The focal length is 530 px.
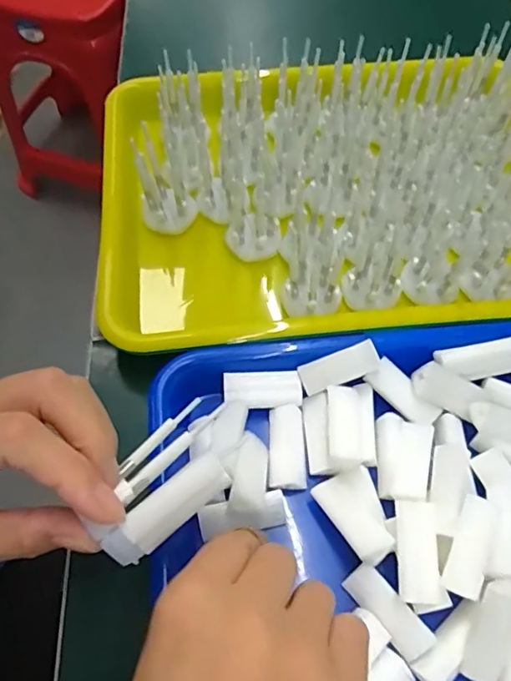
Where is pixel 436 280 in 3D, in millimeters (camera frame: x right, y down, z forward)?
(119, -39, 352)

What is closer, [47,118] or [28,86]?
[28,86]

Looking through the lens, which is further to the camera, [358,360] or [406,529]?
[358,360]

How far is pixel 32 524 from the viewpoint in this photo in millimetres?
212

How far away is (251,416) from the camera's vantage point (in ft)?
1.018

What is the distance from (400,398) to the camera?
1.025ft

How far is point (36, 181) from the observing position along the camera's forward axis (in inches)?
49.93

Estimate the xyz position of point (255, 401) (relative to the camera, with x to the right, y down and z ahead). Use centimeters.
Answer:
(0.0, 3.5, 31.1)

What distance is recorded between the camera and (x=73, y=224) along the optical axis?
127.7 cm

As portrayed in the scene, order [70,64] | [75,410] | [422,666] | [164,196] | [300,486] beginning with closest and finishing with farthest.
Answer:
[75,410] → [422,666] → [300,486] → [164,196] → [70,64]

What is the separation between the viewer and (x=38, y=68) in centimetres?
115.7

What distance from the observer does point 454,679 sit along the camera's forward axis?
0.817ft

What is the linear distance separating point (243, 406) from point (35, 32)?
0.959 metres

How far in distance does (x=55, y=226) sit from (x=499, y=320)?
1157mm

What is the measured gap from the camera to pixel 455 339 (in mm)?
318

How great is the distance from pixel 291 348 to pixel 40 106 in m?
1.294

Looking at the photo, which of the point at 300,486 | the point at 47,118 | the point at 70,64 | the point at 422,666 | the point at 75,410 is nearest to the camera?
the point at 75,410

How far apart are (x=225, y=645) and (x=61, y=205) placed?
1256mm

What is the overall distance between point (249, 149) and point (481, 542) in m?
0.297

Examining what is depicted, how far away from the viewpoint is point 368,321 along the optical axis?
31.9 cm

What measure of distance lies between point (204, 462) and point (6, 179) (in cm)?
121.9

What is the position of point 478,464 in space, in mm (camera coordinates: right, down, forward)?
(121, 67, 290)

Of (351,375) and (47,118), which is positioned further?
(47,118)
